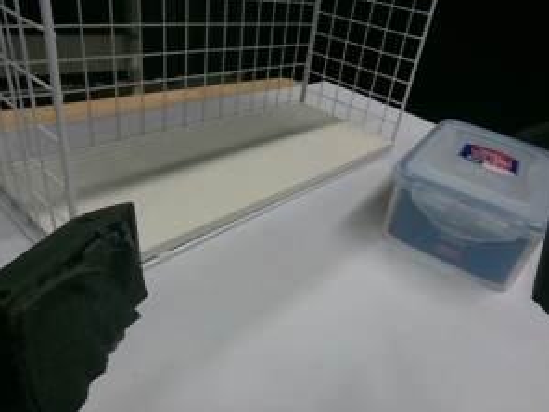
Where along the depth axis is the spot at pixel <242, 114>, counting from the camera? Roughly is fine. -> Approx. 20 inches.
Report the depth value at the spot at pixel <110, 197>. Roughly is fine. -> Approx. 12 inches.
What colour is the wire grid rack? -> The wire grid rack is white.
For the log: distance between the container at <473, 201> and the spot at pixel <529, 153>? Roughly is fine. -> Approx. 6 inches.
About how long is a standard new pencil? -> About 19 centimetres
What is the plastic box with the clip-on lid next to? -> It is next to the wire grid rack, on the table.
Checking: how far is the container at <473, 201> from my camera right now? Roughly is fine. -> Approx. 12 inches.
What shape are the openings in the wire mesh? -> Small squares or rectangles
